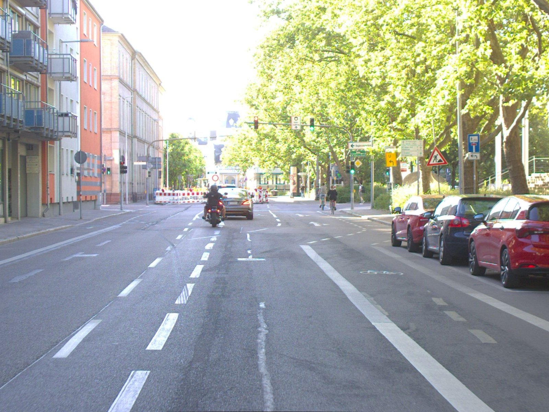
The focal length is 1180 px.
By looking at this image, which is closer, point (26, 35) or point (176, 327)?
point (176, 327)

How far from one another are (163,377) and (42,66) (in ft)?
130

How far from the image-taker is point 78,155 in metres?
62.3

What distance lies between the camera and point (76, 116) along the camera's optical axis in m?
55.3

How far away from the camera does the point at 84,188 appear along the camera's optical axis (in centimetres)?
6411

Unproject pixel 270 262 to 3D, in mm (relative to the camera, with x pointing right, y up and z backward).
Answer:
(-84, -1152, -24140)

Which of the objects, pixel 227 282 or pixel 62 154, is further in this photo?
pixel 62 154

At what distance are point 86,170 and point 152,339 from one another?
53892mm

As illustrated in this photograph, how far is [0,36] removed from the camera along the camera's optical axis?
3888cm

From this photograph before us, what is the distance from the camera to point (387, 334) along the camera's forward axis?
41.4 ft

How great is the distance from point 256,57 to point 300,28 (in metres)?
2.78

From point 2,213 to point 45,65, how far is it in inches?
259

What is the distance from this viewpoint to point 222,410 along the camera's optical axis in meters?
8.17

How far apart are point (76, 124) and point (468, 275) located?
36655mm

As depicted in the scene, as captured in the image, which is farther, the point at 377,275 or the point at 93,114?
the point at 93,114

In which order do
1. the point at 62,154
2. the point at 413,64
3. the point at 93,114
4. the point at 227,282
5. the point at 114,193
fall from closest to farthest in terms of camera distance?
the point at 227,282 → the point at 413,64 → the point at 62,154 → the point at 93,114 → the point at 114,193

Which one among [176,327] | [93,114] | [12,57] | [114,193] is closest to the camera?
[176,327]

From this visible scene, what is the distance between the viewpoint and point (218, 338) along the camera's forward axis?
12.1 m

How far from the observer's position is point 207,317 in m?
13.9

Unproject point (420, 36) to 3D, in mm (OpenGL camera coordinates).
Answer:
(5878, 6780, -47451)

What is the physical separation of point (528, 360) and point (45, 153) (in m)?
45.3

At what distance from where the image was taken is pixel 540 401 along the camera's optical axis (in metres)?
8.67

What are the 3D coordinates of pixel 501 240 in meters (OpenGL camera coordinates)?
(3.84, -0.58, -19.92)
